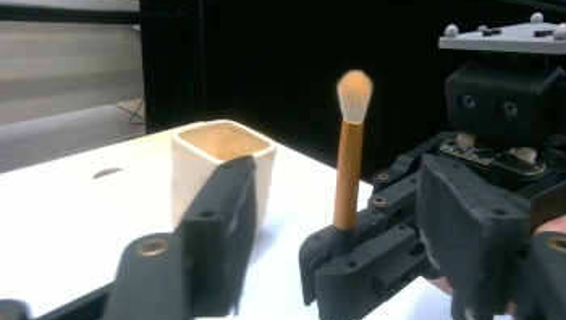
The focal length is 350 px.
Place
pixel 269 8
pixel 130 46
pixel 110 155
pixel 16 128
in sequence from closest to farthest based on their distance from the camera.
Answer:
1. pixel 110 155
2. pixel 269 8
3. pixel 130 46
4. pixel 16 128

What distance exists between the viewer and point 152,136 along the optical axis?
2.006 feet

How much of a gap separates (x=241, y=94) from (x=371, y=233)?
1282mm

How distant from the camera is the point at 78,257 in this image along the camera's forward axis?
1.087 ft

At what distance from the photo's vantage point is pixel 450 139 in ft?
0.616

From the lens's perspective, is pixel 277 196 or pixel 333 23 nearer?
pixel 277 196

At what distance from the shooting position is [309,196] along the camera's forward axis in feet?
1.616

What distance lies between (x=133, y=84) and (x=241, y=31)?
72.7 centimetres

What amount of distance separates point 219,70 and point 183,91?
0.169 metres

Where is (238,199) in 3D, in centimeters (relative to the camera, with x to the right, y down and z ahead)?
(-1.0, 0.9, 7.9)

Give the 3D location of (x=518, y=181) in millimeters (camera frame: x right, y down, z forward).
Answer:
(103, 10, 147)

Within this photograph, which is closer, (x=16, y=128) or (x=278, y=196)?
(x=278, y=196)

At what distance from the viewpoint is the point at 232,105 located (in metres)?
1.415

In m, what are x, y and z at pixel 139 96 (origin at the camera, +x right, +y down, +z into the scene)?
(-0.707, -0.317, 1.785)

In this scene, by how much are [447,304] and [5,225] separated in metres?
0.444

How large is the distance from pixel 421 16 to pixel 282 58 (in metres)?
0.478

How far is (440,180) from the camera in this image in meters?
0.087

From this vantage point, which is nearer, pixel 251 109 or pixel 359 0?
pixel 359 0

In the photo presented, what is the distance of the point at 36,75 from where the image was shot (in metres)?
1.368

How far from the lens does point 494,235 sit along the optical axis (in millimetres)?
69

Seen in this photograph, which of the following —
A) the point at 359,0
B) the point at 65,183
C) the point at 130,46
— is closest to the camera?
the point at 65,183

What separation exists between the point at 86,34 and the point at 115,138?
23.26 inches

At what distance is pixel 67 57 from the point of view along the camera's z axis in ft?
4.709
